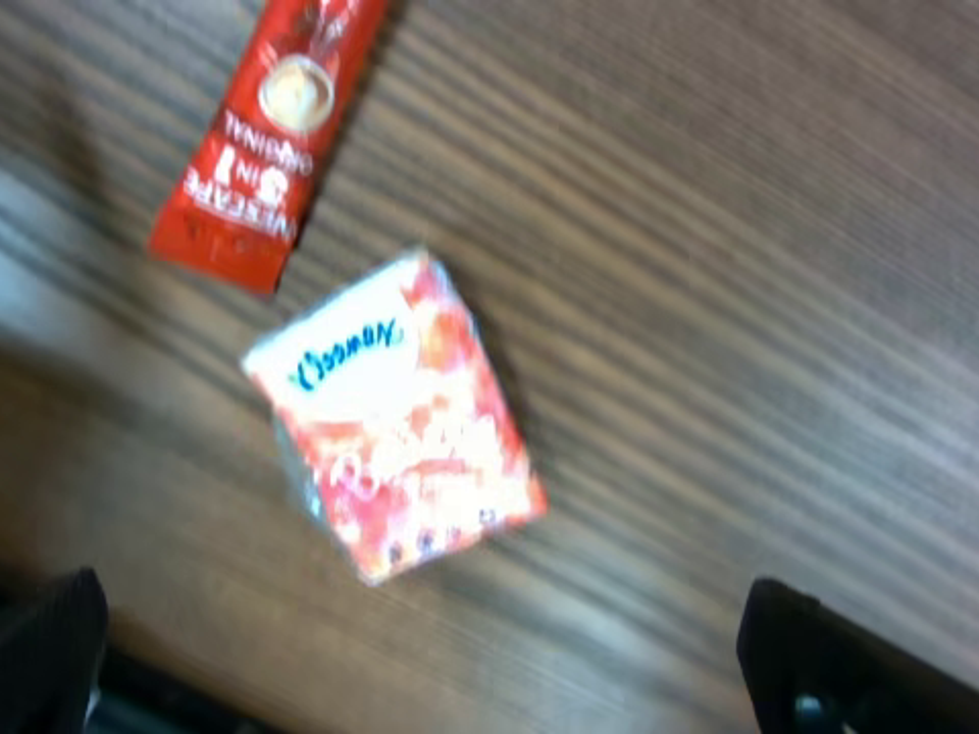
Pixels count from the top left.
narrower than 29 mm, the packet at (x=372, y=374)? No
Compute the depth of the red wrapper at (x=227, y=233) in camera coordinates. 172 mm
